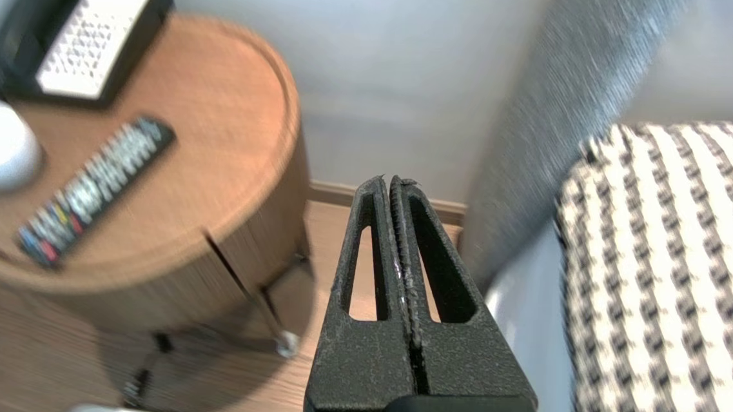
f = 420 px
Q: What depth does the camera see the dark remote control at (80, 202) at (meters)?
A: 0.409
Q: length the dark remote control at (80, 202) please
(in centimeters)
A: 17.9
